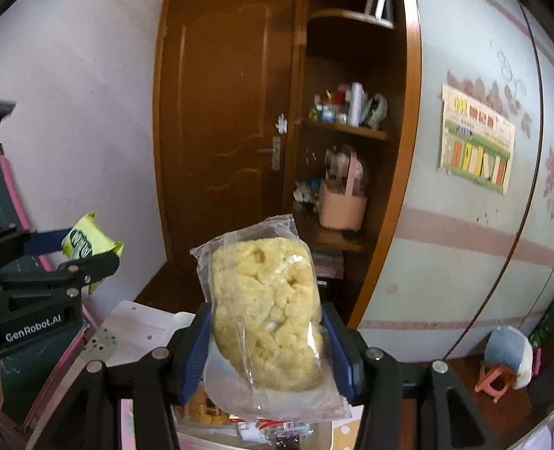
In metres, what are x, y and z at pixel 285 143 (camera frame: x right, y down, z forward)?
(0.050, -0.457, 1.262)

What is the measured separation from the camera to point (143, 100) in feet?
3.583

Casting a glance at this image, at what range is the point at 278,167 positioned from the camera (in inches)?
52.20

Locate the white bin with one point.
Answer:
(319,449)

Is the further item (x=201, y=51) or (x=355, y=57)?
(x=201, y=51)

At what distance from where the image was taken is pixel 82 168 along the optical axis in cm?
75.8

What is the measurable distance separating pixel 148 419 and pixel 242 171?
1388 mm

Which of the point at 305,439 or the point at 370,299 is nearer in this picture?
the point at 305,439

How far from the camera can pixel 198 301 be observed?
4.665ft

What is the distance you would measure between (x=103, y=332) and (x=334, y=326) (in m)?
0.599

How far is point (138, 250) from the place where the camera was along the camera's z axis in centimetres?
129.5

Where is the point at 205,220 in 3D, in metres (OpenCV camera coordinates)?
(-0.480, -0.032, 1.527)

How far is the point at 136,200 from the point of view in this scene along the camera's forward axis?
1231 millimetres

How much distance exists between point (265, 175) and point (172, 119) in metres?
0.690

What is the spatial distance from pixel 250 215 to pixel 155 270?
31.99 inches

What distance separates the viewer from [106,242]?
5.36 inches

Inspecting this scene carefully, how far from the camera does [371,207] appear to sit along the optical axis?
0.826 meters

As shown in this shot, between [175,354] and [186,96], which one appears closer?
[175,354]
